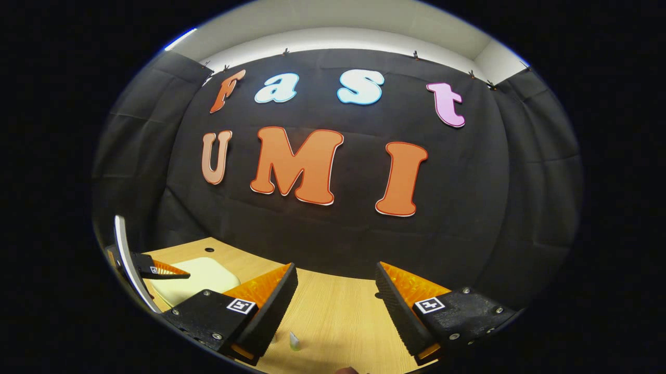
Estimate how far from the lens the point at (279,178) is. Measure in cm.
60.1 cm or so.
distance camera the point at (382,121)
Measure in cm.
Maybe 48.2 cm.
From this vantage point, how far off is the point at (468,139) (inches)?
Close to 16.8 in.
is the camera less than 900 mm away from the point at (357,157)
Yes.
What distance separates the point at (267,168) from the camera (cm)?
Estimated at 60.2 cm.
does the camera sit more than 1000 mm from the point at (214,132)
No.
